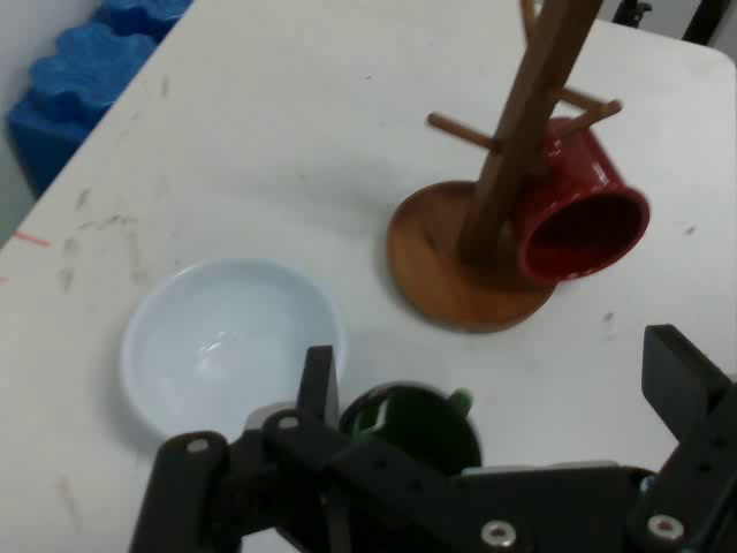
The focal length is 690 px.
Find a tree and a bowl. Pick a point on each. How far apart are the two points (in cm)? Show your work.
Tree: pixel (508, 173), depth ≈ 47.9 cm
Bowl: pixel (229, 343), depth ≈ 52.1 cm
Gap in the image plane ≈ 23.4 cm
Depth gap = 52.1 − 47.9 = 4.2 cm
Straight-line distance = √(gap in the image plane² + depth gap²) = √(23.4² + 4.2²) = 23.8 cm
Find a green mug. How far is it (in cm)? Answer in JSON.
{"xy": [409, 419], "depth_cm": 42.9}
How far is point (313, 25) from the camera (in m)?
0.75
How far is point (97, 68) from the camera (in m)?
0.87
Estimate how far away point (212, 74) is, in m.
0.69
